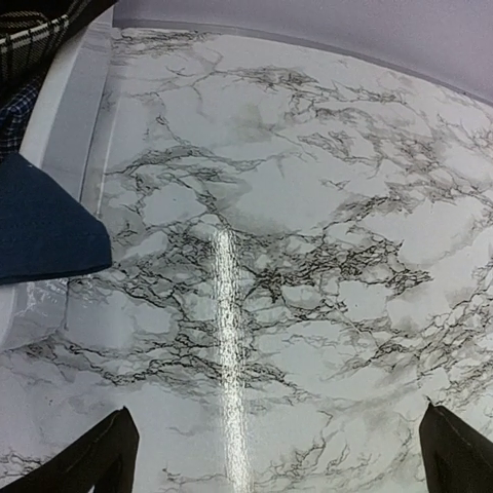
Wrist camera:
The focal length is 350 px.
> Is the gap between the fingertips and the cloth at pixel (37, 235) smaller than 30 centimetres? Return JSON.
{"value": true}
